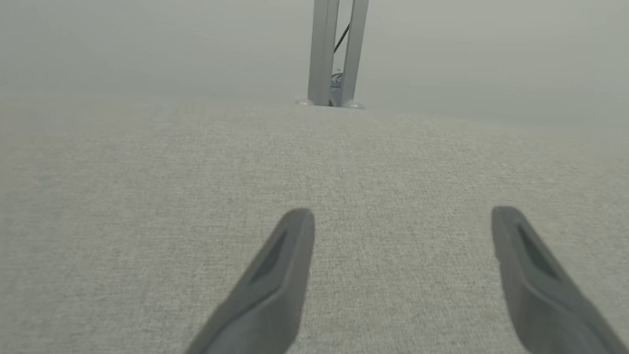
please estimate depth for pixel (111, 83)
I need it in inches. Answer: Its depth is about 25 inches.
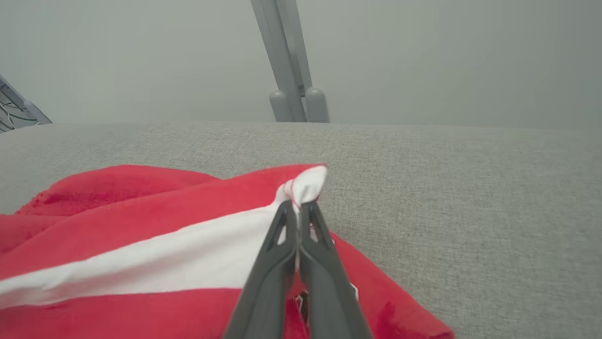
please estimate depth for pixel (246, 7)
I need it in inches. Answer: Its depth is about 17 inches.
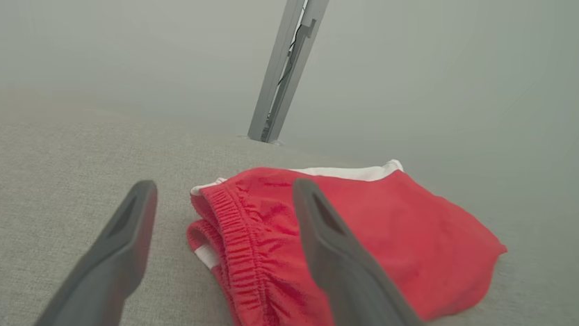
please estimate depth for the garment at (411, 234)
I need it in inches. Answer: Its depth is about 12 inches.
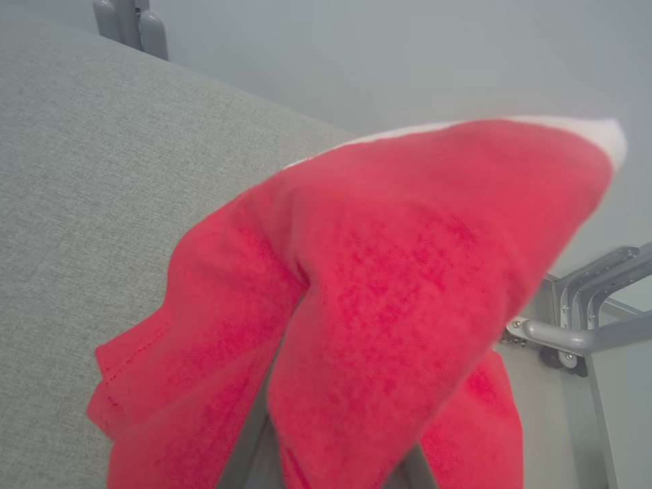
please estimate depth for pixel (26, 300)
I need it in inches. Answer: Its depth is about 7 inches.
